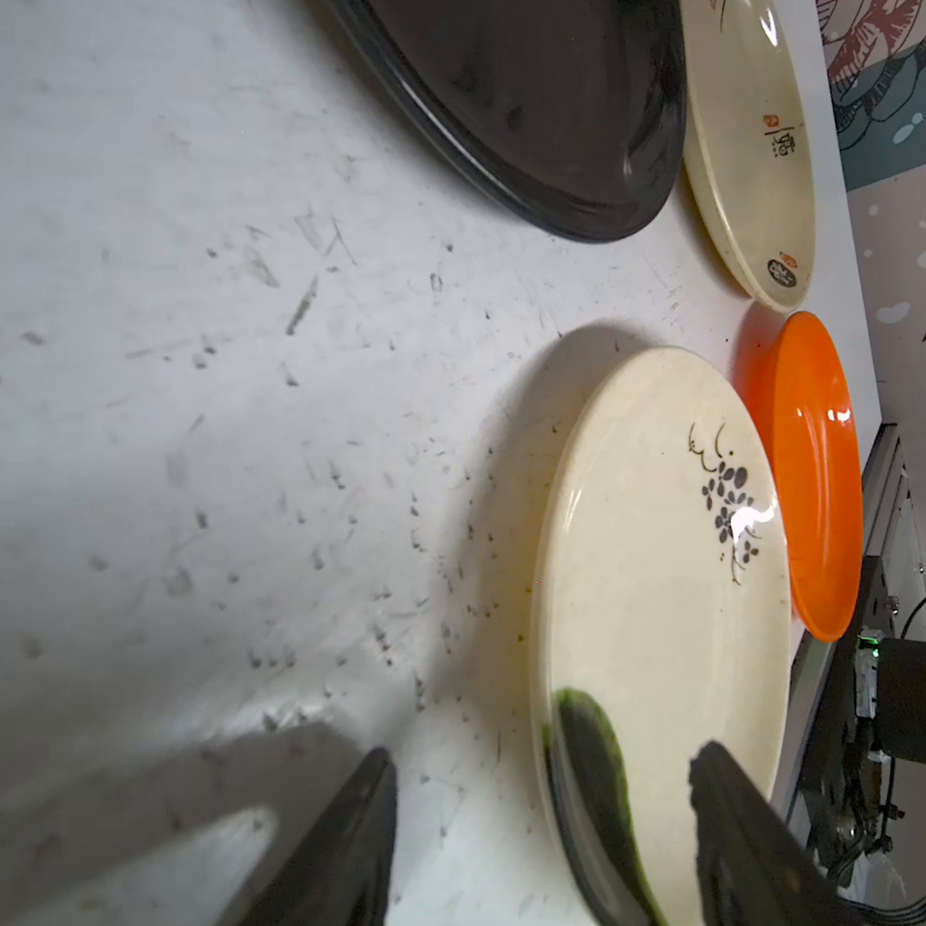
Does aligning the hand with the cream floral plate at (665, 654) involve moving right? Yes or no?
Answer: yes
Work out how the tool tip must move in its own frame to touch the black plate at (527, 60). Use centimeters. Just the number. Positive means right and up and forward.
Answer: (-0.4, 10.7, 10.6)
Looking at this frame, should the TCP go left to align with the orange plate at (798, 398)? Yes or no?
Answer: no
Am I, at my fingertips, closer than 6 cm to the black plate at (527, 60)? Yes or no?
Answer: no
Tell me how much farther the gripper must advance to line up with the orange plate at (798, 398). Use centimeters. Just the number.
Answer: 20.6
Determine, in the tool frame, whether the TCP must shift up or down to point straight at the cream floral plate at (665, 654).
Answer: down
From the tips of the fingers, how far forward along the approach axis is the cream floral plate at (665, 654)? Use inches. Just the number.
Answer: 2.7
